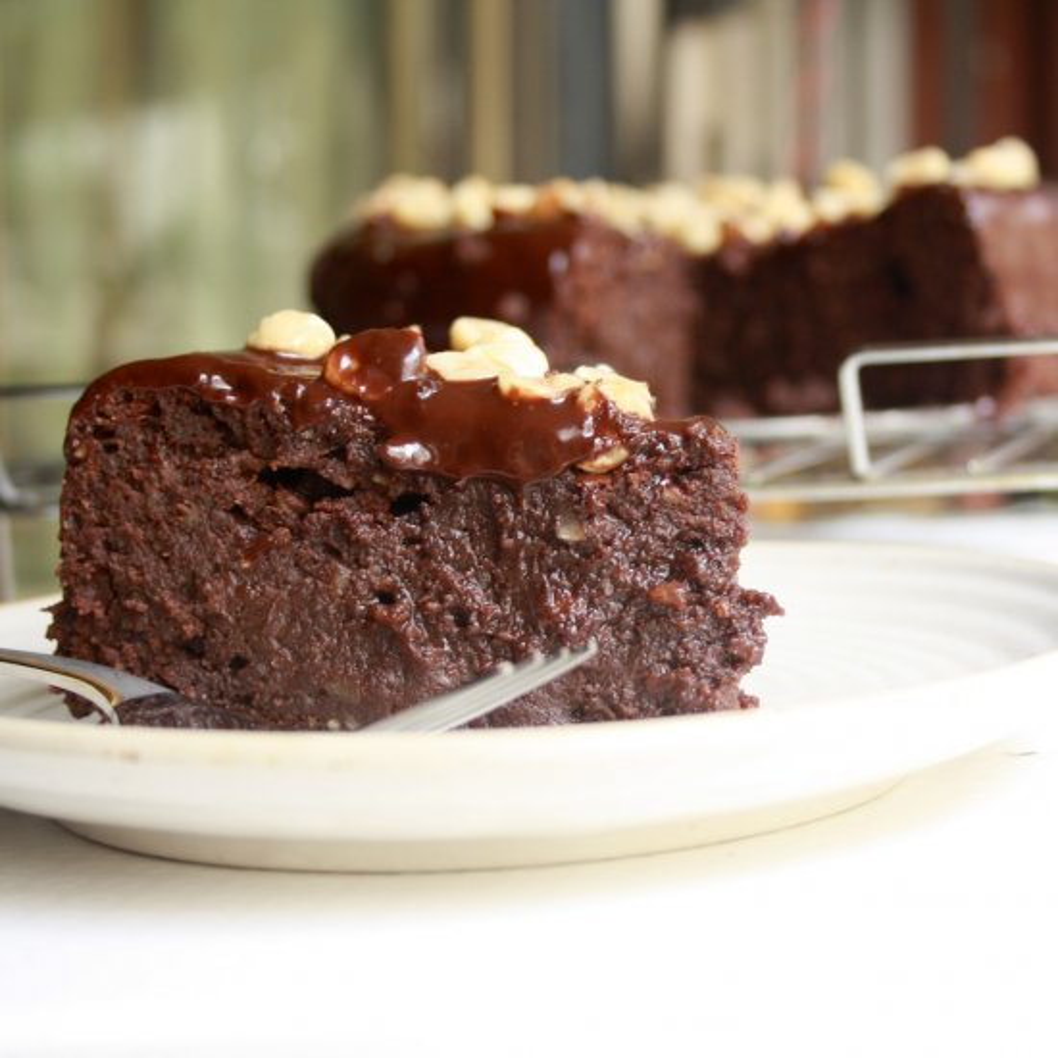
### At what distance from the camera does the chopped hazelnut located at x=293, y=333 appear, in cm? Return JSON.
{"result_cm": 40.8}

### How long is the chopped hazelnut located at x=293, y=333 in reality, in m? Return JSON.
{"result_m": 0.012}

